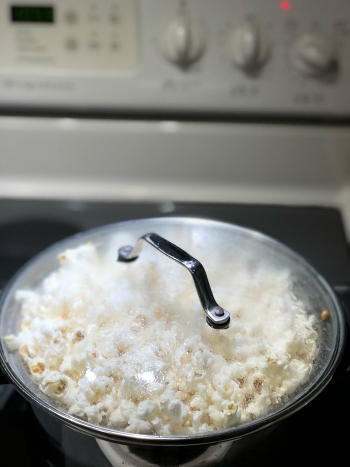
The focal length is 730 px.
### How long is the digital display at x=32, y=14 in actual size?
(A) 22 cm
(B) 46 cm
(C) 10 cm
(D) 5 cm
(D)

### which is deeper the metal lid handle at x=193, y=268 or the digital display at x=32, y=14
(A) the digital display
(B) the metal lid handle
(A)

